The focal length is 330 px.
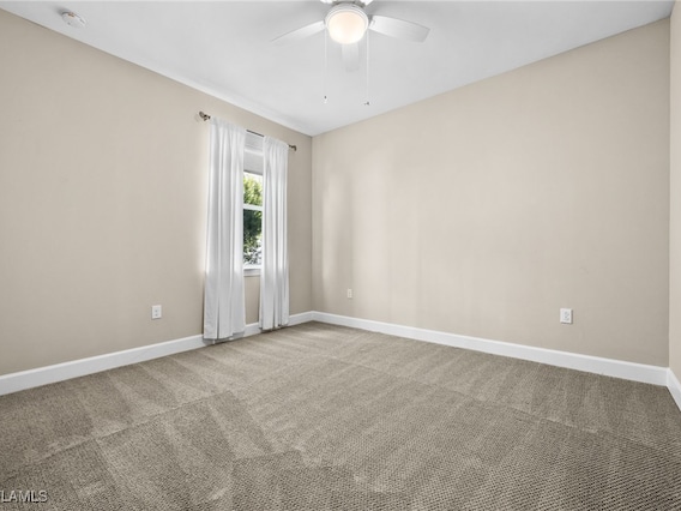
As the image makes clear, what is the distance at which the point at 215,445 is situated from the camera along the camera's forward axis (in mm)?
1666

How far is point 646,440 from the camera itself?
165cm

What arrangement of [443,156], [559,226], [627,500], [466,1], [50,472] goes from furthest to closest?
[443,156]
[559,226]
[466,1]
[50,472]
[627,500]

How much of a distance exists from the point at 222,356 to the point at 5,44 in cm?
278

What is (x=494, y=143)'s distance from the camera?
3.11m

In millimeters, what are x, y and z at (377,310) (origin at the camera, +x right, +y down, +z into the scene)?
(458, 671, 4040)

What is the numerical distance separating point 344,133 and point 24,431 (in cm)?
401

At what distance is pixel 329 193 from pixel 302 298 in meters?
1.50

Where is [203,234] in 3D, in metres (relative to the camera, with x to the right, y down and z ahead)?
(-1.42, -0.22, 3.45)

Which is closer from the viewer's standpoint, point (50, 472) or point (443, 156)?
point (50, 472)

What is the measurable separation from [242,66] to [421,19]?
63.8 inches

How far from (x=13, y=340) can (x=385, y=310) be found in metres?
3.25

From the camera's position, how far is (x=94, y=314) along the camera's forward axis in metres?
2.72

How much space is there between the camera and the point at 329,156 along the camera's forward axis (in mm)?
4525

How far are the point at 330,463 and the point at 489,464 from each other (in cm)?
73

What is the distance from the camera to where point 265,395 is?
2.27 meters

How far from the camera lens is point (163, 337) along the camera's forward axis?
315 centimetres

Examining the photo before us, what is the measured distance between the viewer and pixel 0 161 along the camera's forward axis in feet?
7.55

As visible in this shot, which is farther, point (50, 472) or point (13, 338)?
point (13, 338)

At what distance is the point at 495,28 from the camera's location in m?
2.44

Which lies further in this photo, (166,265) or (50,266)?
(166,265)

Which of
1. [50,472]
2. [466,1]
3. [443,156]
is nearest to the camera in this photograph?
[50,472]

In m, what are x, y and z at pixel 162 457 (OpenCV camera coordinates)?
(-0.84, 0.95, 1.57)
